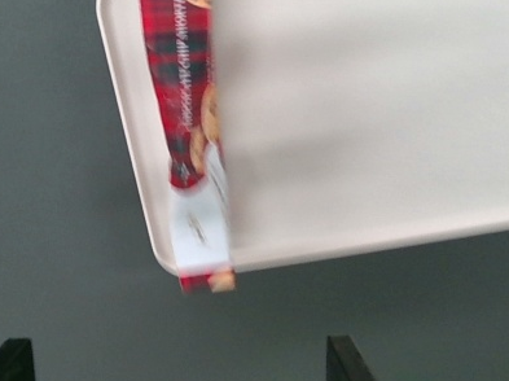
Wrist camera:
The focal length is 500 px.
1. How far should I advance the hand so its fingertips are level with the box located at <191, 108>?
Looks like 6 inches.
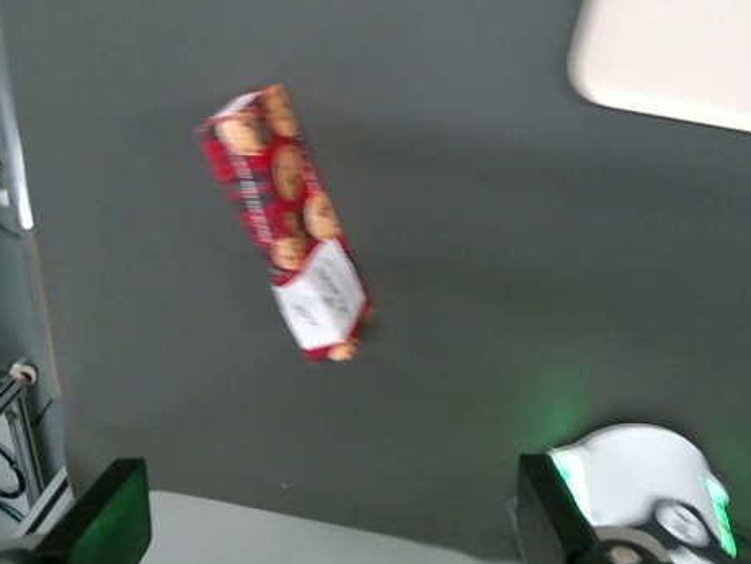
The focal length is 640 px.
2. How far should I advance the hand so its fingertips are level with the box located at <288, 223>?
Looks like 15 inches.
